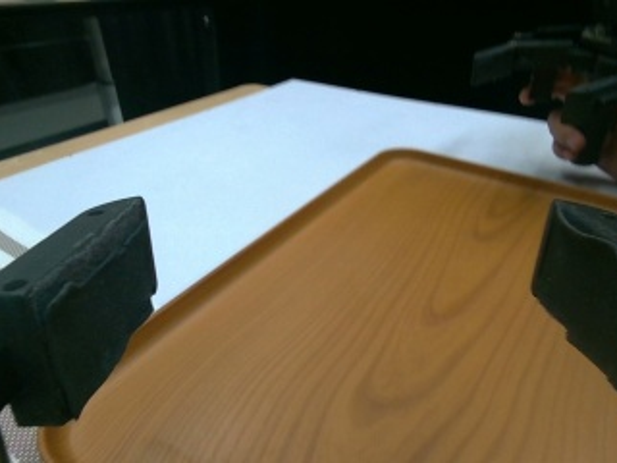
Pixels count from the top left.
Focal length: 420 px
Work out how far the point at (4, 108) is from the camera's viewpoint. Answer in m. 1.373
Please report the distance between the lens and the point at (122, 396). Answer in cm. 19.6
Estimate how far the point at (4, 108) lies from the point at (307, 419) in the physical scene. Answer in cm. 162.1
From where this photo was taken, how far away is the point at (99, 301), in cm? 7.0
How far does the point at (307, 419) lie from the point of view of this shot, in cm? 18.7
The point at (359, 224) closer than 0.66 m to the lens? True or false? True.
